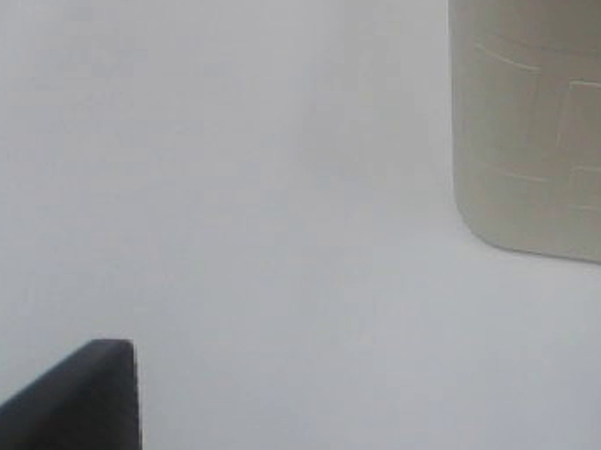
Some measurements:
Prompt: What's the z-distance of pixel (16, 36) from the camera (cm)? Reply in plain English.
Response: In this image, the depth of pixel (16, 36) is roughly 53.7cm.

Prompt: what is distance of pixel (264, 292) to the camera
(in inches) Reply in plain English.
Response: Relative to the camera, pixel (264, 292) sits at a depth of 16.3in.

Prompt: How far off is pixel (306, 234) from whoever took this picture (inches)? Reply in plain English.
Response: Pixel (306, 234) sits 17.0in from the camera.

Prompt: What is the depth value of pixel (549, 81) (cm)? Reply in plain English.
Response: From where the picture was taken, pixel (549, 81) is about 30.6cm away.

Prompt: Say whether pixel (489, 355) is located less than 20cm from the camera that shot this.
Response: nope

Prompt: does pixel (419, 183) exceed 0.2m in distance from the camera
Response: yep

